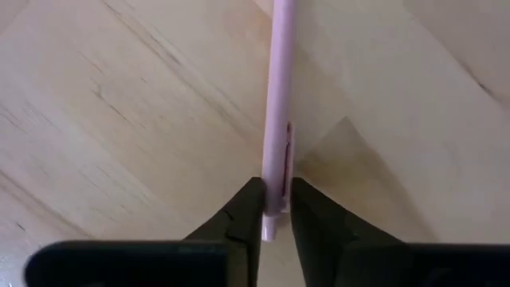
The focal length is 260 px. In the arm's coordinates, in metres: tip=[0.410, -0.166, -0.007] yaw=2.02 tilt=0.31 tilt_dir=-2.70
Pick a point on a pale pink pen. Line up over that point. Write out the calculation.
Pale pink pen: pixel (277, 112)
Where the gripper would land: (280, 190)
Error right in the image ≈ -0.002 m
Error up in the image ≈ 0.033 m
Image right, in the arm's axes = (cos(yaw), sin(yaw)) = (cos(2.02), sin(2.02)) = (-0.434, 0.901)
Image up, in the arm's axes = (-sin(yaw), cos(yaw)) = (-0.901, -0.434)
Move = error right × image right + error up × image up = -0.002 × (-0.434, 0.901) + 0.033 × (-0.901, -0.434) = (-0.029, -0.016) m
Goal = tip + move = (0.410, -0.166) + (-0.029, -0.016) = (0.381, -0.182) m
Length of the move = √((-0.029)² + (-0.016)²) = 0.033 m
Lined up before moving (within 0.02 m)? 0.033 ≥ 0.02, so no
